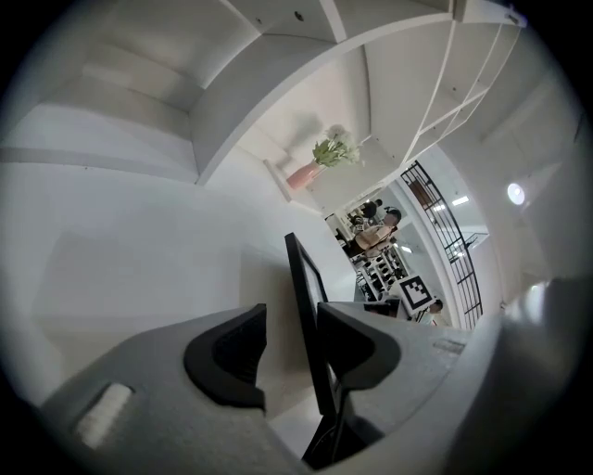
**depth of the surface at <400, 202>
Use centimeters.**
356.7 cm

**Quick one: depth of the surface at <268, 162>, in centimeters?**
47.2 cm

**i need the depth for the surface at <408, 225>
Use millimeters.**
3548 mm

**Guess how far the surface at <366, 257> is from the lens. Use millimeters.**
2022 mm

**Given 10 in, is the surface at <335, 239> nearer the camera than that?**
No

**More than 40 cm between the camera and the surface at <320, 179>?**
Yes

